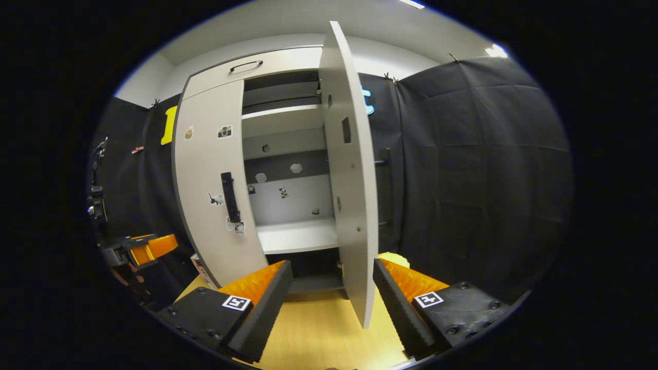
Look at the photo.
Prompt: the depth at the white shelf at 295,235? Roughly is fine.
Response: approximately 486 millimetres

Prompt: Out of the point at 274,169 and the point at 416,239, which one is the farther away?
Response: the point at 416,239

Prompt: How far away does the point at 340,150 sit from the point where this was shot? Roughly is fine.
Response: approximately 247 millimetres

